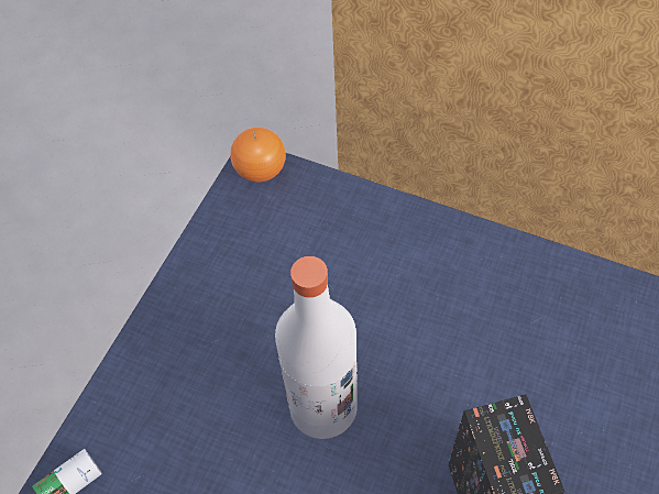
<question>Distance from camera: which is greater, the box at (504, 463) or the battery at (66, 480)? Use a full sentence.</question>
<answer>Comparing the battery at (66, 480) and the box at (504, 463), the more distant object is the battery.</answer>
<question>Depth of the surface at (315, 103) minus depth of the bottle at (317, 354)? Measure in inches. Use a full sentence.</question>
<answer>The extra depth of the surface at (315, 103) over the bottle at (317, 354) is 63.4 in.</answer>
<question>Distance of the surface at (516, 415) from the lens? Measure in inches. Use a full sentence.</question>
<answer>The estimated depth of the surface at (516, 415) from the camera is 29.8 in.</answer>
